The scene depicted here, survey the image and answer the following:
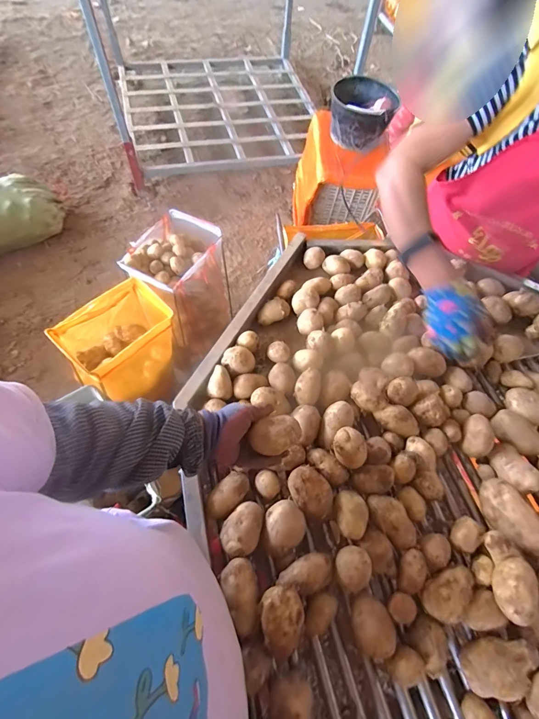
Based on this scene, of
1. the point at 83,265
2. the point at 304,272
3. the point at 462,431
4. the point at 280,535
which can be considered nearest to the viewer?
the point at 280,535

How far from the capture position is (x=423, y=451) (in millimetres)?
638

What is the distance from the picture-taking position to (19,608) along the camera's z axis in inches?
6.79

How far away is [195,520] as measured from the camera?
54.6cm

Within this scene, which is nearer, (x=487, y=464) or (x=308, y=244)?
(x=487, y=464)

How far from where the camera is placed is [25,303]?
1.757 metres

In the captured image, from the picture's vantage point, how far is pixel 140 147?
2.236 metres

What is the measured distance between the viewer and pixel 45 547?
20.2 centimetres

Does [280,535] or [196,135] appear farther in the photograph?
[196,135]

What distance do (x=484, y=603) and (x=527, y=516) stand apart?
14.9 cm

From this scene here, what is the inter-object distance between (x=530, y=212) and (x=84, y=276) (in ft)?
6.095

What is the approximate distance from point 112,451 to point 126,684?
0.781 feet

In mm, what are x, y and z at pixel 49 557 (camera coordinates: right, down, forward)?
(-123, 110, 199)

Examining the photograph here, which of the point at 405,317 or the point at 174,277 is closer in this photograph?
the point at 405,317

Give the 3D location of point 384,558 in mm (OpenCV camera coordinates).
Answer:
(177, 306, 546)

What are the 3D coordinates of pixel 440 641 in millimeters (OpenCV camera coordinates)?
(234, 386, 487)

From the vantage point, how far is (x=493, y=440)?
2.137 ft

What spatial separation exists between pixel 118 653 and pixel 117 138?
2.849 meters

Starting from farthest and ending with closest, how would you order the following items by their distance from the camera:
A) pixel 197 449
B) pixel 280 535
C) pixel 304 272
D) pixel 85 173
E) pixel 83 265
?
pixel 85 173 → pixel 83 265 → pixel 304 272 → pixel 280 535 → pixel 197 449

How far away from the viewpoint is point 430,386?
2.306 ft

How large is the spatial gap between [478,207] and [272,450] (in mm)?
701

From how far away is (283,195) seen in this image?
7.475 ft

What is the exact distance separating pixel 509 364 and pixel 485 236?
303mm
